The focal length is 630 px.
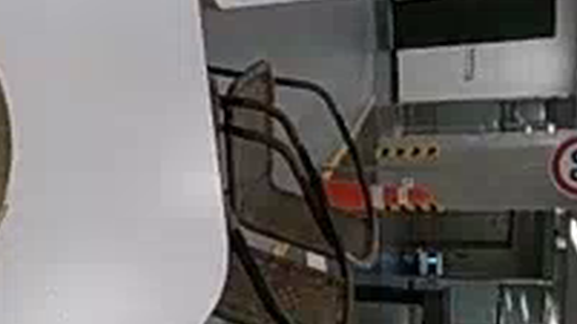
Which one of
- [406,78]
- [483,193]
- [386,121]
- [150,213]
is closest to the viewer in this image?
[150,213]

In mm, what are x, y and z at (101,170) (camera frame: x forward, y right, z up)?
(281, -86, -4)

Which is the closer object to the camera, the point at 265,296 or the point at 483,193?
the point at 265,296

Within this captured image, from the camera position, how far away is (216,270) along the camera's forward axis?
1.382 feet

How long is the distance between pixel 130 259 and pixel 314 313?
3.421 ft

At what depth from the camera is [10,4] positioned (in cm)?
22.2

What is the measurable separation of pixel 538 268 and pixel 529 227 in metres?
0.555

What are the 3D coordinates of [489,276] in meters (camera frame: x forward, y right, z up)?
(8.930, 2.771, -1.613)

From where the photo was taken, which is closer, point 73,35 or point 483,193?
point 73,35

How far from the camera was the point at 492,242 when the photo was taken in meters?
8.970

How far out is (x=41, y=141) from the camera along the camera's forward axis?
23.8cm

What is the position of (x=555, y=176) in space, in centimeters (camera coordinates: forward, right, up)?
(421.4, 171.1, -9.9)

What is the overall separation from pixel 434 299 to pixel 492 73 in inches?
285.35

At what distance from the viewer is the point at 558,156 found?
4221 millimetres

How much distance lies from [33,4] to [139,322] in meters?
0.164

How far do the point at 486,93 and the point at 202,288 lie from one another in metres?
8.256

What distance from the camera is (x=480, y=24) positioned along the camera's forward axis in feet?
26.497

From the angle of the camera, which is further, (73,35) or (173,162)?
(173,162)

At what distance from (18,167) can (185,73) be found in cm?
17.0

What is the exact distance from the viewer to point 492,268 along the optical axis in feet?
29.370

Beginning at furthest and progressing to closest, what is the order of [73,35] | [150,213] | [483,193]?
[483,193] → [150,213] → [73,35]

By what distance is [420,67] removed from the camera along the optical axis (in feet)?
27.545

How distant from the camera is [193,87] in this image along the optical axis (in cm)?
39.3
